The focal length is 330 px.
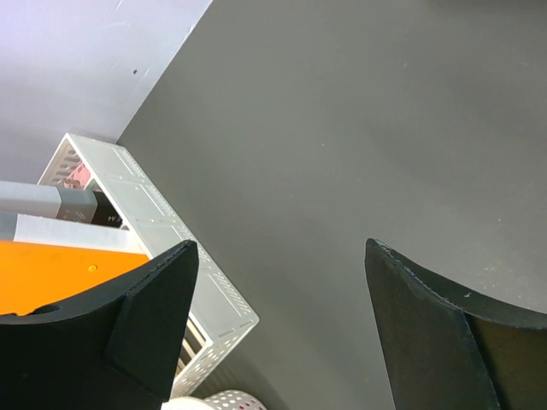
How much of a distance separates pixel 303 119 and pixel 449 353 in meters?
0.327

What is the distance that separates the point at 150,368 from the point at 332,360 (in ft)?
0.929

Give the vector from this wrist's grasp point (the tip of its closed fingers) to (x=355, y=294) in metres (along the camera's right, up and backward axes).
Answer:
(0.078, -0.070, -0.186)

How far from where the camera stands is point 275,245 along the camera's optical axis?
0.379m

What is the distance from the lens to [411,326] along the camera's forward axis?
95 millimetres

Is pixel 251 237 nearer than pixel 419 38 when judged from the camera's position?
No

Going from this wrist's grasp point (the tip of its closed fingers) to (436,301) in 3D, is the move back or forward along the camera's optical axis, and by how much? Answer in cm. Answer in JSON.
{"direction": "back", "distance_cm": 6.9}

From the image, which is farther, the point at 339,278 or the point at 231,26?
the point at 231,26

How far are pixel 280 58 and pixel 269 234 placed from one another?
0.679 feet

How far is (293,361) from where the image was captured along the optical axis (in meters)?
0.361

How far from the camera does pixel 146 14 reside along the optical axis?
40.3 centimetres

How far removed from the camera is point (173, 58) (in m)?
0.467

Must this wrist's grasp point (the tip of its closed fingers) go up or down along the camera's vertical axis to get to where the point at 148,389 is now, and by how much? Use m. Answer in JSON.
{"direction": "down", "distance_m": 0.034}

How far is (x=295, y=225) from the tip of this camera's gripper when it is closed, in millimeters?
221

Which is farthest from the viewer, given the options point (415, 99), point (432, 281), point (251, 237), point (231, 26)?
point (231, 26)

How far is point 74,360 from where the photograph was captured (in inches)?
2.48

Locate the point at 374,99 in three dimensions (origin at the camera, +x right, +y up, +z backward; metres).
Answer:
(0.099, 0.109, -0.340)

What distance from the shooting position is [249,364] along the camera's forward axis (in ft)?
1.258

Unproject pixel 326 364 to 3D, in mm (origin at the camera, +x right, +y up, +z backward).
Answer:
(50, -165, -344)

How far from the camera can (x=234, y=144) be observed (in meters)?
0.413

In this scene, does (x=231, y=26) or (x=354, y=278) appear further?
(x=231, y=26)

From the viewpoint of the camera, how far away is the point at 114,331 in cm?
7.8

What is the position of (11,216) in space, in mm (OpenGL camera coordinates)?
(-224, -9, -277)

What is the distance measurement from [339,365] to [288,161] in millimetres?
223

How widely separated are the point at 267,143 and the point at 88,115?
0.256 metres

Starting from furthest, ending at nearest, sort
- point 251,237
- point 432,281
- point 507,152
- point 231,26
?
point 231,26, point 251,237, point 507,152, point 432,281

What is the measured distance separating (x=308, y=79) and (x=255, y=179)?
12.9 centimetres
